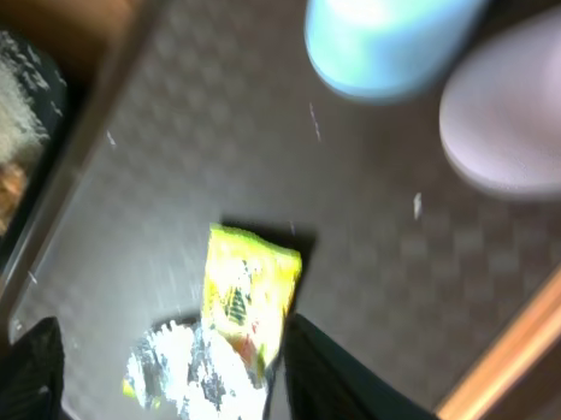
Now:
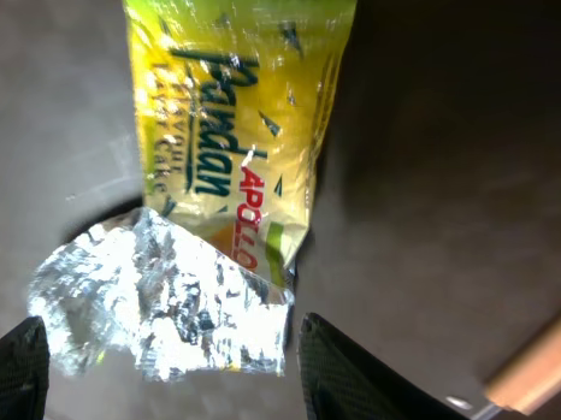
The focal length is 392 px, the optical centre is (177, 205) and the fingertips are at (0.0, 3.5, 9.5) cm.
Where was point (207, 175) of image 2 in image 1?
[235, 313]
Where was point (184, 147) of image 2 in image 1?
[226, 297]
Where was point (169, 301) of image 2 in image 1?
[203, 377]
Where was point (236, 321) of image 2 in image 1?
[236, 393]
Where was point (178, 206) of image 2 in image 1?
[218, 326]
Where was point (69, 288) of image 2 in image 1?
[150, 358]
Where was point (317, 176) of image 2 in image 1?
[291, 323]
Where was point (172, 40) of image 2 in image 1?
[229, 252]
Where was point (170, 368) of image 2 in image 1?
out of view
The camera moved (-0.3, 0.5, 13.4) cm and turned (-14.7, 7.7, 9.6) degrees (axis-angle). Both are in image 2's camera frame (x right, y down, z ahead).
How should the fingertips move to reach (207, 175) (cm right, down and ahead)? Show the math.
Match in image 1: (235, 313)
Lens distortion: small, but there's too little parallax to triangulate reliably
Estimated depth ~ 10.6 cm
Right of the camera = (x - centre x) * depth / focal length = (207 - 177) * 10.6 / 392 = 0.8 cm
Down from the camera = (y - centre y) * depth / focal length = (175 - 205) * 10.6 / 392 = -0.8 cm
From the fingertips = (right, down, depth) - fingertips = (0.8, -0.8, 10.6) - (0.0, 3.5, 9.5) = (0.8, -4.3, 1.1) cm
Between the fingers? no
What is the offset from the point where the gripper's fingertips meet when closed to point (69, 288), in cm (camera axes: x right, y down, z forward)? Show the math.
Match in image 1: (150, 358)
Lens distortion: small
With the camera's turn undone = (150, 358) rotated by (14.7, -7.7, -9.6) degrees = (116, 259)
Shift in x = 116 - 69 = 47 px
Pixels from centre = 116 - 177 = -61 px
Depth = (focal length * move right - pixels from centre * move ahead) / shift = (392 * (-0.3) - (-61) * 13.4) / 47 = (-117.6 - (-817.4)) / 47 = 699.8 / 47 = 14.9 cm
Right of the camera = (x - centre x) * depth / focal length = (69 - 177) * 14.9 / 392 = -4.1 cm
Down from the camera = (y - centre y) * depth / focal length = (288 - 205) * 14.9 / 392 = 3.2 cm
From the fingertips = (right, down, depth) - fingertips = (-4.1, 3.2, 14.9) - (0.0, 3.5, 9.5) = (-4.1, -0.3, 5.4) cm
Between the fingers? no
